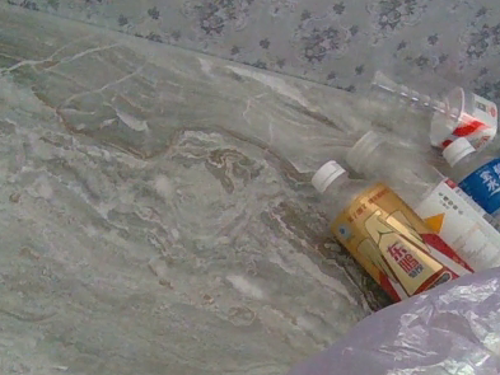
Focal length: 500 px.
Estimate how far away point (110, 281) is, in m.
0.367
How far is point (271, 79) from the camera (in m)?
0.535
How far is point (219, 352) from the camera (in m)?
0.374
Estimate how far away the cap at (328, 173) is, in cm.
43.9
